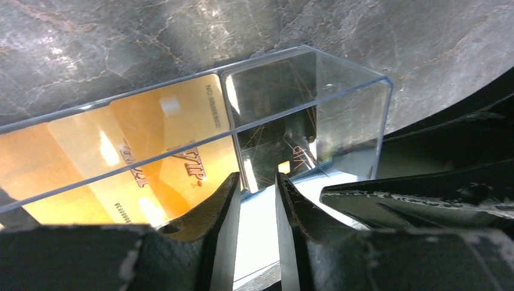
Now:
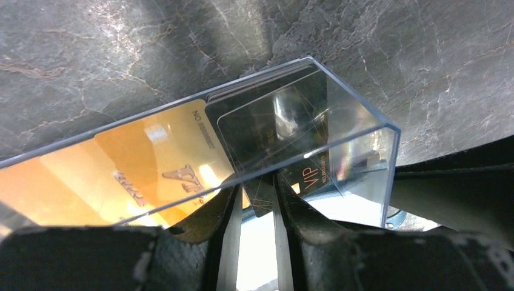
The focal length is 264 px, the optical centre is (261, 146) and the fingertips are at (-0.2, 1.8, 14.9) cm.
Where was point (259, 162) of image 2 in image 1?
[259, 137]
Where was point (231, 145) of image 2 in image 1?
[237, 119]
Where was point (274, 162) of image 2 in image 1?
[271, 138]
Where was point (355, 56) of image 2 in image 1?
[340, 50]
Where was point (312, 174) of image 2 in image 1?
[301, 154]
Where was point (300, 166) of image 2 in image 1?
[291, 143]
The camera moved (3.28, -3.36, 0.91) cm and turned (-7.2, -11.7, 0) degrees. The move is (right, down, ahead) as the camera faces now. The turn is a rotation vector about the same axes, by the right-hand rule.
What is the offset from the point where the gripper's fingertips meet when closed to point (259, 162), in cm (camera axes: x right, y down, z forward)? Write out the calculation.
Same point in image 1: (259, 137)
Lens distortion: small
Without the rotation = (259, 137) rotated by (7.2, 11.7, 0) degrees = (314, 103)
Parallax in y = 103 − 162 = -59 px
Pixels from centre = 103 − 146 = -43 px
Depth = (focal length × move down − pixels from centre × move ahead) / parallax = (264 × (-3.36) − (-43) × 0.91) / (-59) = (-887.04 − (-39.13)) / (-59) = -847.91 / (-59) = 14.4 cm
Right of the camera = (x − centre x) × depth / focal length = (259 − 261) × 14.4 / 264 = -0.1 cm
Down from the camera = (y − centre y) × depth / focal length = (162 − 146) × 14.4 / 264 = 0.9 cm
From the fingertips = (right, down, depth) − fingertips = (-0.1, 0.9, 14.4) − (-0.2, 1.8, 14.9) = (0.1, -0.9, -0.5) cm
Between the fingers? maybe
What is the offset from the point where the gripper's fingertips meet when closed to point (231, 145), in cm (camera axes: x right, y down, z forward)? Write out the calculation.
Same point in image 1: (237, 119)
Lens distortion: small
Without the rotation = (237, 119) rotated by (7.2, 11.7, 0) degrees = (291, 85)
Parallax in x = 291 − 231 = 60 px
Pixels from centre = 291 − 261 = 30 px
Depth = (focal length × move right − pixels from centre × move ahead) / parallax = (264 × 3.28 − 30 × 0.91) / 60 = (865.92 − 27.3) / 60 = 838.62 / 60 = 14.0 cm
Right of the camera = (x − centre x) × depth / focal length = (231 − 261) × 14.0 / 264 = -1.6 cm
Down from the camera = (y − centre y) × depth / focal length = (145 − 146) × 14.0 / 264 = -0.1 cm
From the fingertips = (right, down, depth) − fingertips = (-1.6, -0.1, 14.0) − (-0.2, 1.8, 14.9) = (-1.4, -1.9, -0.9) cm
Between the fingers? no
